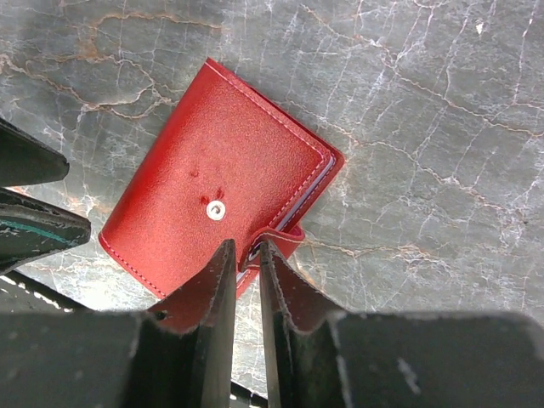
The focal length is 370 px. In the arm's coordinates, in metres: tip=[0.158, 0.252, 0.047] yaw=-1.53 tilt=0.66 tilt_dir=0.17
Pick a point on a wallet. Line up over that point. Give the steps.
Wallet: pixel (236, 170)
Spot straight below the gripper: (252, 232)
Gap right in the image ≈ -0.008 m
Gap up in the image ≈ 0.028 m
Image right, in the arm's axes = (cos(yaw), sin(yaw)) = (cos(-1.53), sin(-1.53)) = (0.041, -0.999)
Image up, in the arm's axes = (-sin(yaw), cos(yaw)) = (0.999, 0.041)
Move = gap right · image right + gap up · image up = -0.008 · (0.041, -0.999) + 0.028 · (0.999, 0.041) = (0.028, 0.009) m
Target = tip + move = (0.158, 0.252) + (0.028, 0.009) = (0.186, 0.261) m
Length of the move = √(0.028² + 0.009²) = 0.029 m
Lined up already (within 0.02 m)? 0.029 ≥ 0.02, so no
